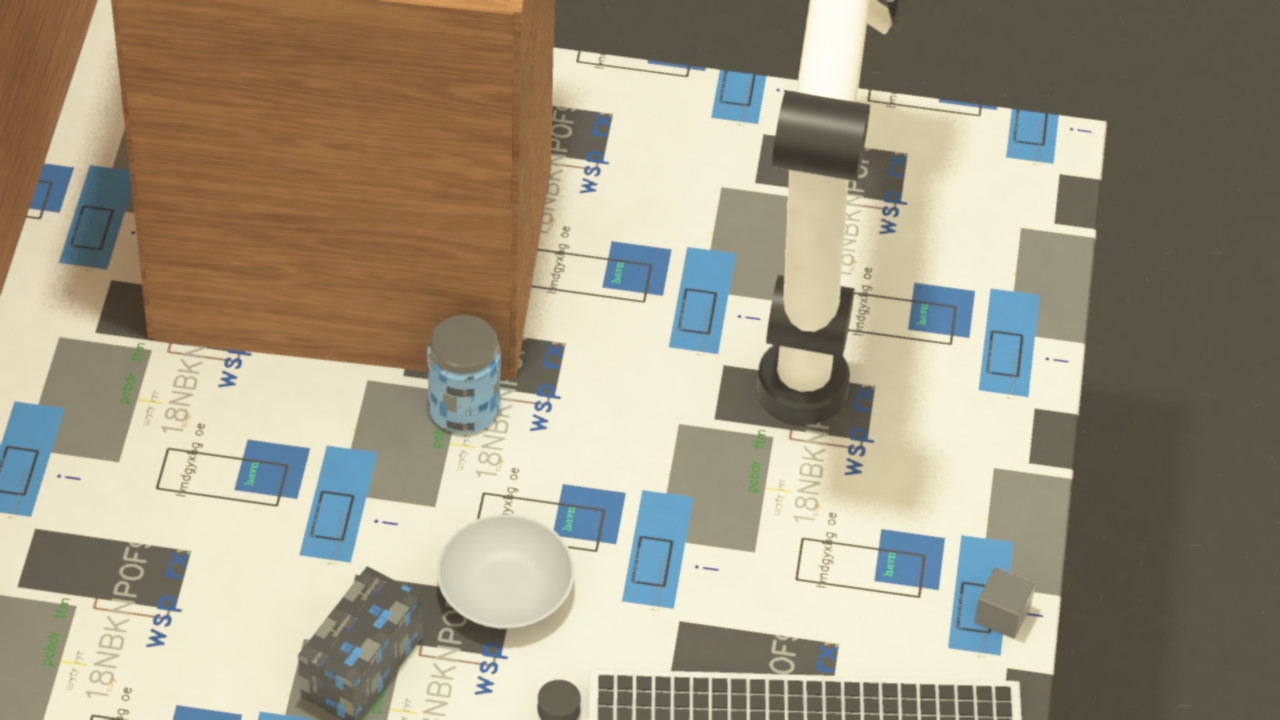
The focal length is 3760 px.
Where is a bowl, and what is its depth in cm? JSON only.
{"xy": [505, 571], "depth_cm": 386.4}
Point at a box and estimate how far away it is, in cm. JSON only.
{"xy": [360, 645], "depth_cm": 371.3}
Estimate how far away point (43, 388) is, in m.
3.994
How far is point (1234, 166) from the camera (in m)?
5.202
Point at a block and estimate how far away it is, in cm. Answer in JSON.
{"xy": [1004, 602], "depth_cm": 381.2}
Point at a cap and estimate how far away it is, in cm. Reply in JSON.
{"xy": [559, 701], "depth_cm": 374.9}
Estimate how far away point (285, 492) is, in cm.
392.1
